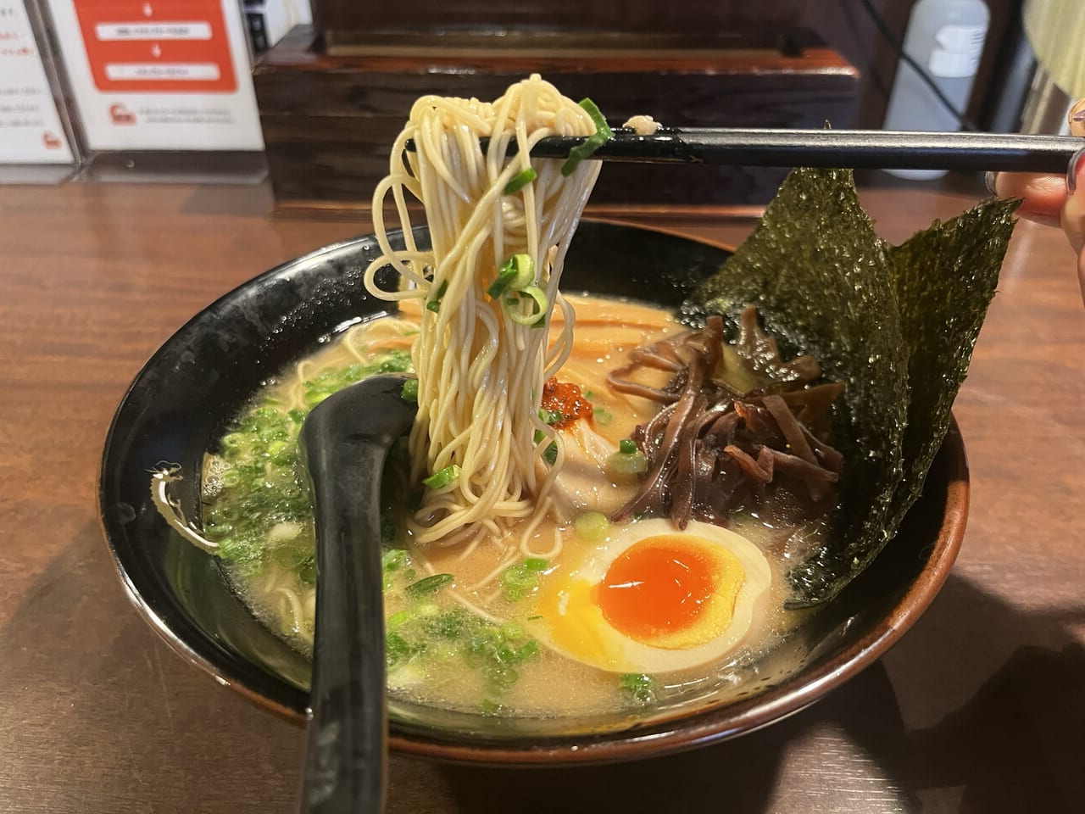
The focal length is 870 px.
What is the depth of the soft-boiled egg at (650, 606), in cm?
20.5
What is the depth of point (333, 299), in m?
0.19
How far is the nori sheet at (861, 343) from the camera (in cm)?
22.5
